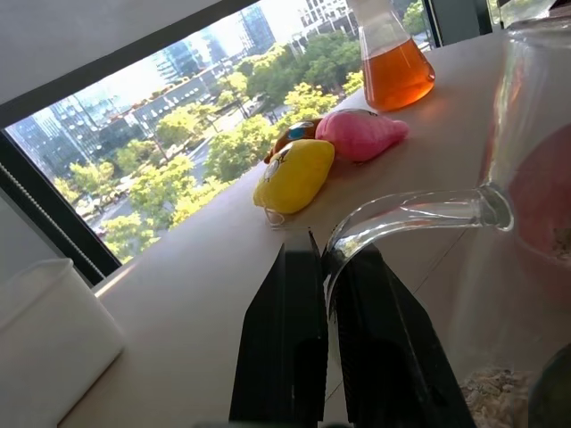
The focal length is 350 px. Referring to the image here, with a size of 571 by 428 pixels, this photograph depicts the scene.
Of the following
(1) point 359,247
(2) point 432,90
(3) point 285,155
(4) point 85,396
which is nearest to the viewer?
(1) point 359,247

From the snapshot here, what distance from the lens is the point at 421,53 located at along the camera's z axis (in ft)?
1.444

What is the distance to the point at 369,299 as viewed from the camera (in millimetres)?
68

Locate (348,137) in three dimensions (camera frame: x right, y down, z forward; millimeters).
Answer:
(62, -80, 354)

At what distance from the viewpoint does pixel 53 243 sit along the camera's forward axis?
2.006ft

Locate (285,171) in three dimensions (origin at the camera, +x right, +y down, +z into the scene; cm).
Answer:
(-0.1, -4.5, 35.1)

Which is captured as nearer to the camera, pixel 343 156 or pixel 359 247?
pixel 359 247

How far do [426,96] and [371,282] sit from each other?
44.5cm

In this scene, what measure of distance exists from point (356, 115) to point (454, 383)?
1.073ft

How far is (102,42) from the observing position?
55.4cm

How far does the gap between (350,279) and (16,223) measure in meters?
0.693

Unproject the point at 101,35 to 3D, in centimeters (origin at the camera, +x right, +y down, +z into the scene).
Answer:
(-29.6, -29.1, 55.4)

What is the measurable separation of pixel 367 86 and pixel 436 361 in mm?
453

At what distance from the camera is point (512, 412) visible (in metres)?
0.114

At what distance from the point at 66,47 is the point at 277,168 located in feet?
1.438

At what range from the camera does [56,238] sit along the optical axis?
61.3 centimetres

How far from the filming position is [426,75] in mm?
438

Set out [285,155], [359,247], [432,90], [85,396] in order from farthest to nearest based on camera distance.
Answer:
1. [432,90]
2. [285,155]
3. [85,396]
4. [359,247]

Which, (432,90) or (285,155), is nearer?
(285,155)

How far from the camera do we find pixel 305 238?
8.3 centimetres

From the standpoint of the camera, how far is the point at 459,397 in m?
0.058

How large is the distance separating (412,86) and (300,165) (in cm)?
20.1
